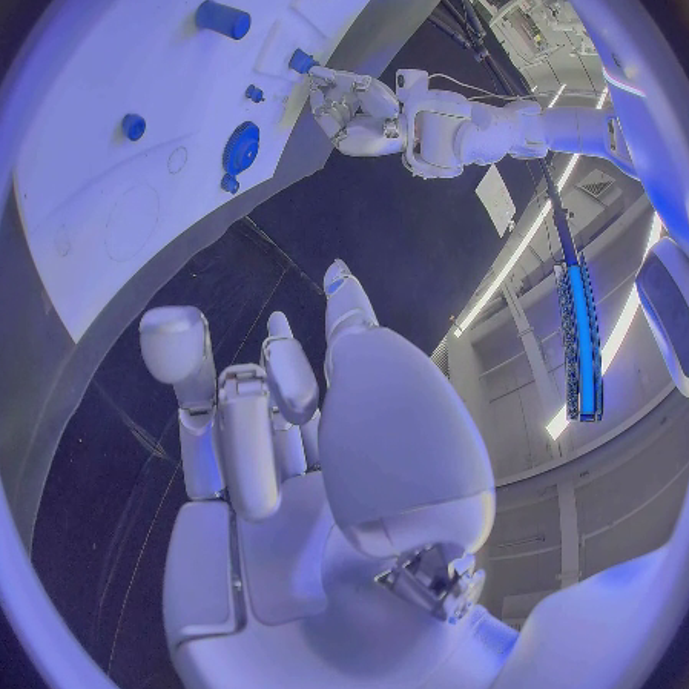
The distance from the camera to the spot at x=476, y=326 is 290.4 centimeters.
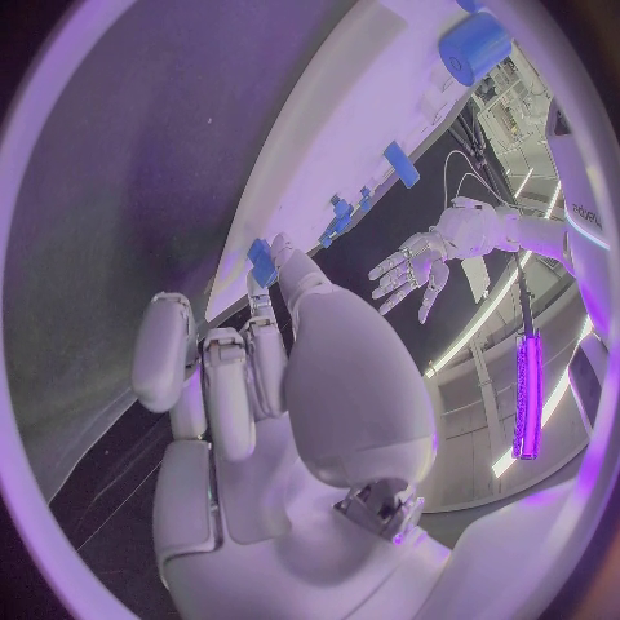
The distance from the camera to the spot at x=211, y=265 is 10.6 centimeters.
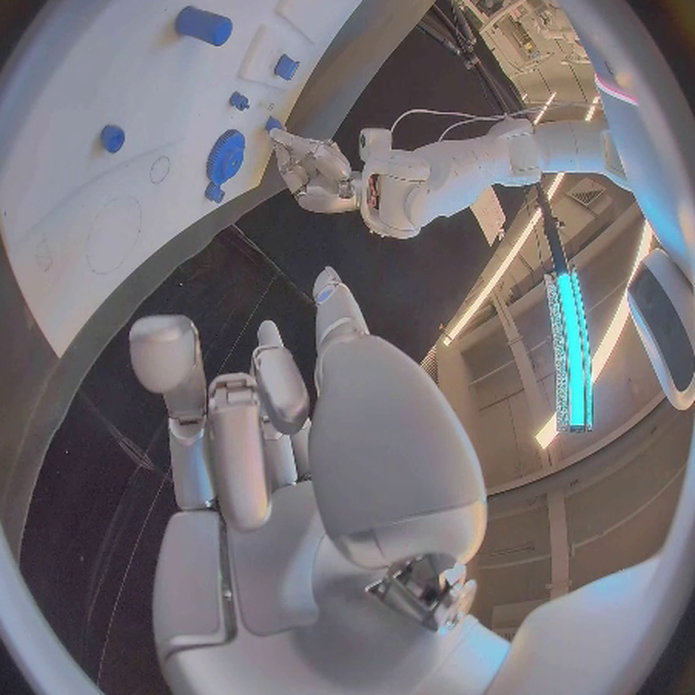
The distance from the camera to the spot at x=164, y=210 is 15.1 centimeters.
